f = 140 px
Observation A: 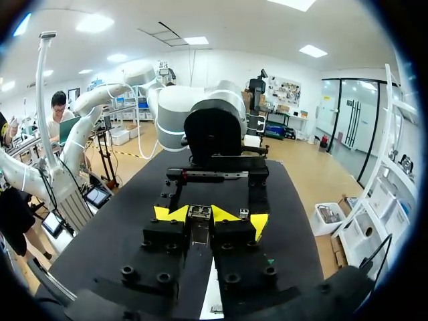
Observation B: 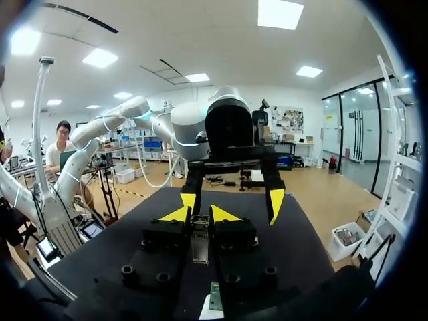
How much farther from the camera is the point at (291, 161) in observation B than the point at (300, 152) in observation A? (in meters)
0.55m
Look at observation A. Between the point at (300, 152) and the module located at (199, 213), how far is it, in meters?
3.47m
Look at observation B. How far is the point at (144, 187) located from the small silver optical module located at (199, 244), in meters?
2.72m
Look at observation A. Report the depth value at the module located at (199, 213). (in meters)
0.10m
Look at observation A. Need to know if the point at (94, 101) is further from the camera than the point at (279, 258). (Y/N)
Y
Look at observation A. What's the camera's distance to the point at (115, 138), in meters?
2.58m
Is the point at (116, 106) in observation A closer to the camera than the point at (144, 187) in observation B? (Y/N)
N
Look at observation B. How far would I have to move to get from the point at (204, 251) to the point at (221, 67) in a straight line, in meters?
3.45m
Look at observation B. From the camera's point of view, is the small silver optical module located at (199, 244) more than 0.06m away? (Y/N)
Y
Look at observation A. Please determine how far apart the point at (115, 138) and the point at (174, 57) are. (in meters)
3.04m
